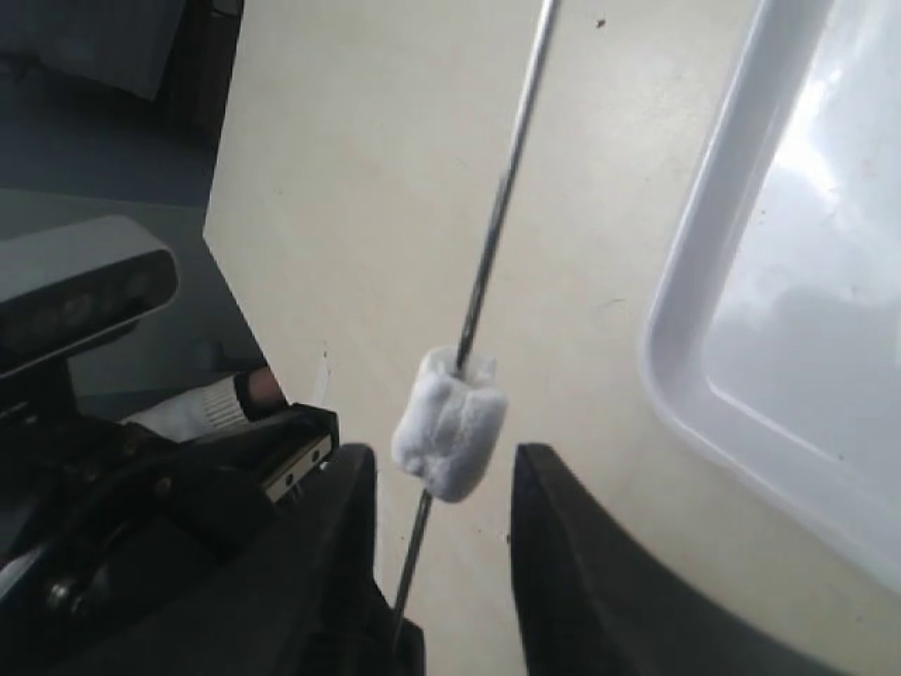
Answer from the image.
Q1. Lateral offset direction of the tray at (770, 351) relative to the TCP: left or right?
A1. right

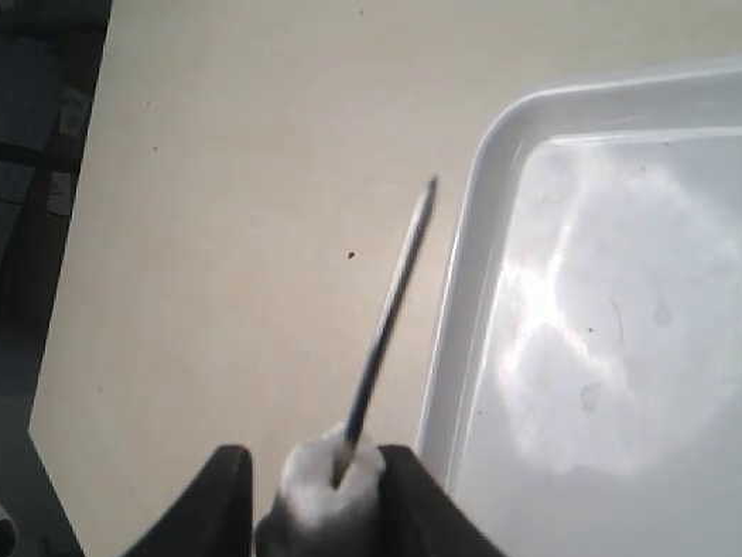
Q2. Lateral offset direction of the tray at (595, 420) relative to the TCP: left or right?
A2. right

